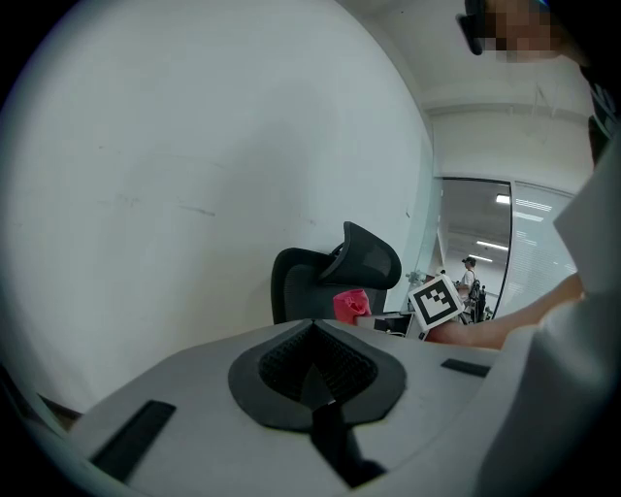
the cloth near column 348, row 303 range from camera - 280 mm
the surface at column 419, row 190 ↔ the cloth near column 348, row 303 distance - 1278 mm
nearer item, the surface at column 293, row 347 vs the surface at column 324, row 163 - the surface at column 293, row 347
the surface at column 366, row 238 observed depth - 420 mm
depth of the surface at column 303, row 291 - 345 mm
